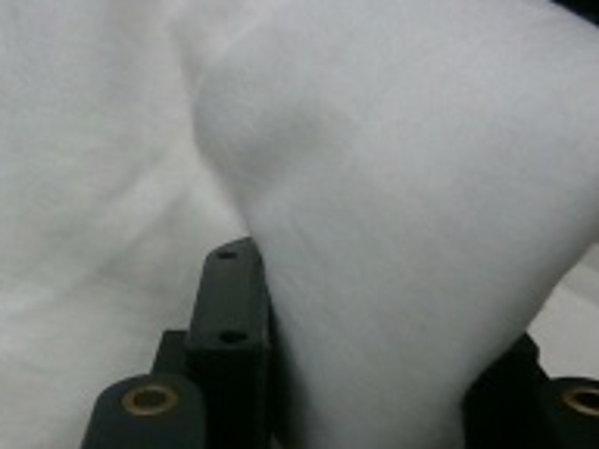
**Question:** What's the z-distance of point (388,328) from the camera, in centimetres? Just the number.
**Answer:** 8.2

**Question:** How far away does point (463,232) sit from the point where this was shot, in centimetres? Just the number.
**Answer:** 7.7

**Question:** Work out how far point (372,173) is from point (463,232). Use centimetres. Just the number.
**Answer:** 1.4

